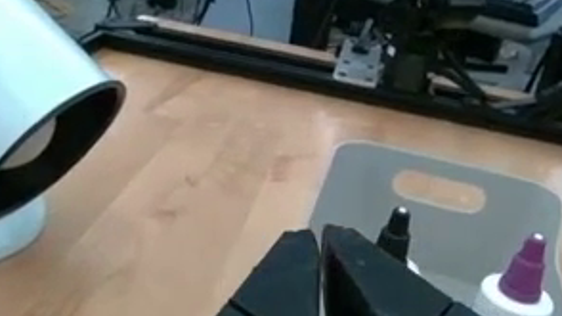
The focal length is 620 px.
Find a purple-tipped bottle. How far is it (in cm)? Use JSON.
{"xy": [520, 284], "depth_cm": 23.5}
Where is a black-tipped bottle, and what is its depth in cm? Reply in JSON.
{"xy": [396, 232], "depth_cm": 23.9}
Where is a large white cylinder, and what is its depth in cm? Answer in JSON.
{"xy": [2, 102], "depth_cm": 30.6}
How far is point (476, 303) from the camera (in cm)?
24.6
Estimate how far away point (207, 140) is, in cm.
56.4
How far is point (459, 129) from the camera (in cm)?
68.1
